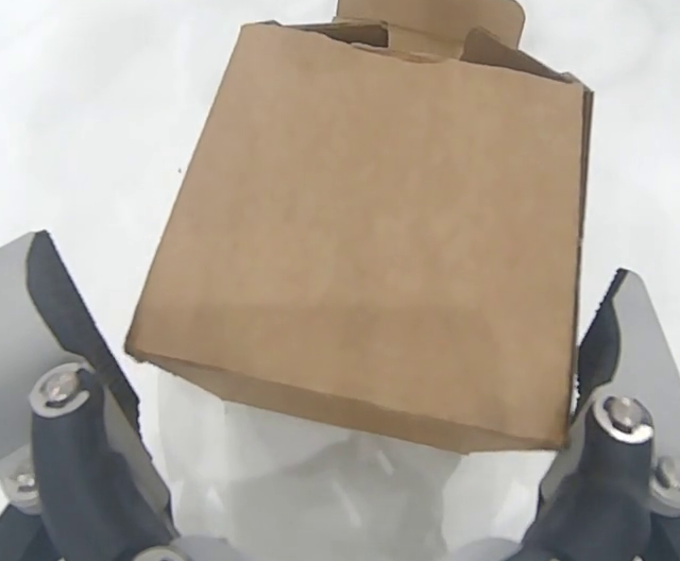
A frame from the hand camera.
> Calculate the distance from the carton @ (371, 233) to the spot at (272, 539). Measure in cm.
Somewhere around 10.6 centimetres.
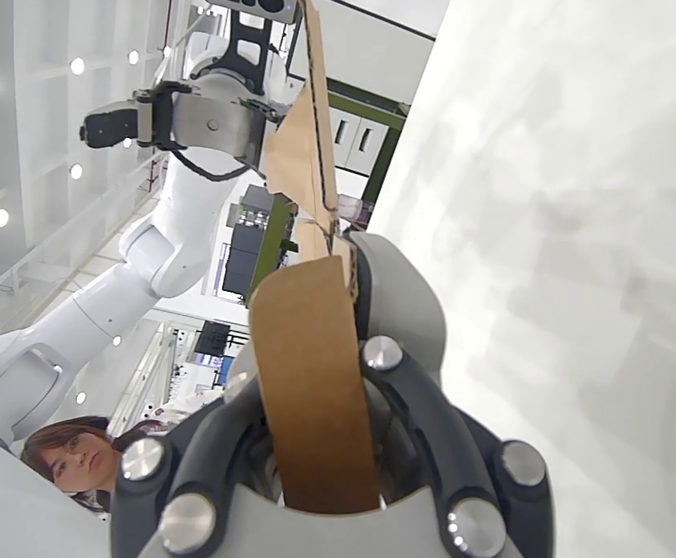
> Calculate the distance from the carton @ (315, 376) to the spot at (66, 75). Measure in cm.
Somewhere around 615.6 centimetres.
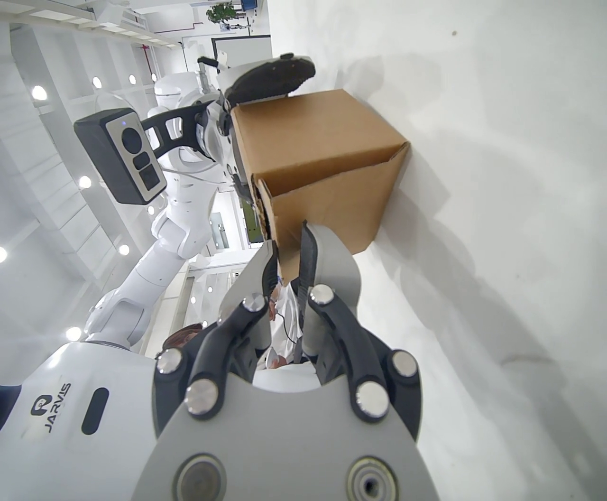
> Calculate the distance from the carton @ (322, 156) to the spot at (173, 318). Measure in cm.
Somewhere around 586.5 centimetres.
